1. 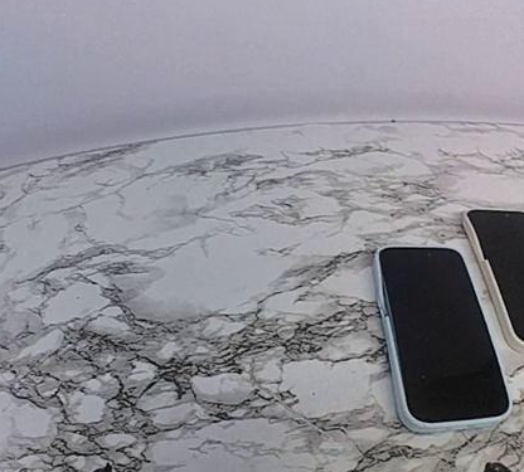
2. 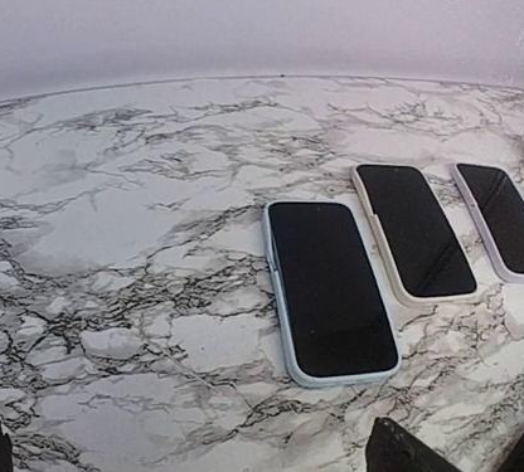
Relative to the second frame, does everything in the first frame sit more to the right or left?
right
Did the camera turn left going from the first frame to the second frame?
no
